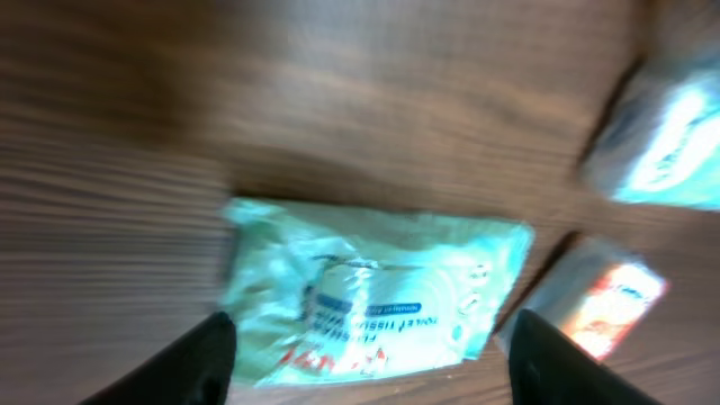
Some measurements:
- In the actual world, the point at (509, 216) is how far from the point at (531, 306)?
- roughly 59 mm
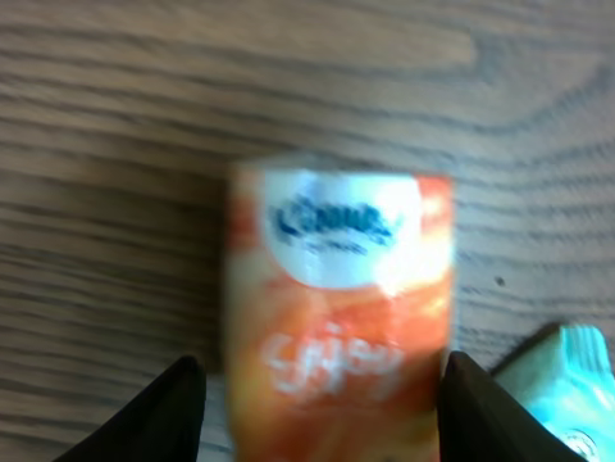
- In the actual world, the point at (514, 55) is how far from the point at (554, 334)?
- roughly 79 mm
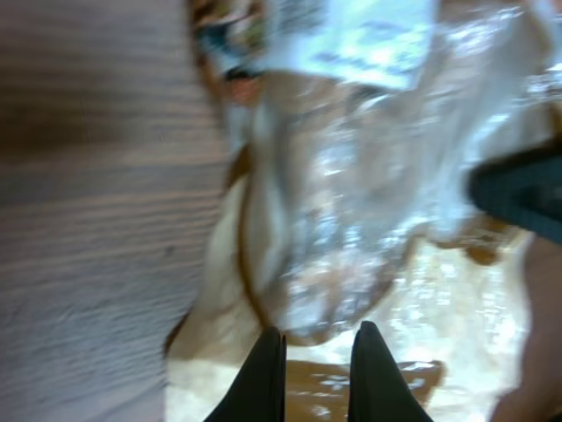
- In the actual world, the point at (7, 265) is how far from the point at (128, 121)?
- roughly 62 mm
